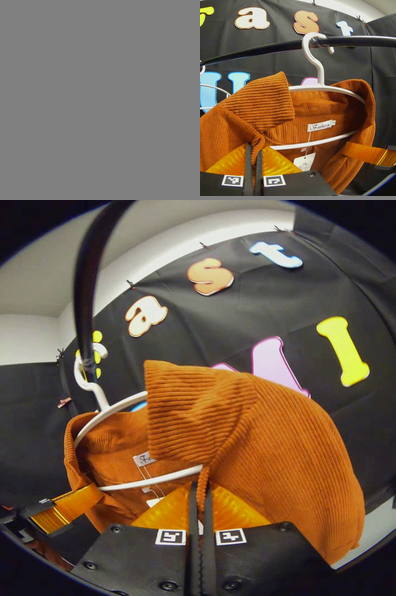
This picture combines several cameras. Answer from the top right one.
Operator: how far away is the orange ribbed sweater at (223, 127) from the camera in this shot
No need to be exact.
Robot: 11 cm
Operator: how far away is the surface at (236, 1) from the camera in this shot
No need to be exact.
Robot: 55 cm
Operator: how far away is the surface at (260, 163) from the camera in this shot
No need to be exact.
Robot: 9 cm
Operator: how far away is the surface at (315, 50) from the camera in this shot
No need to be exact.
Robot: 75 cm
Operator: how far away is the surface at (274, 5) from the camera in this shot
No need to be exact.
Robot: 66 cm
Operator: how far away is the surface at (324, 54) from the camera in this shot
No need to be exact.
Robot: 77 cm
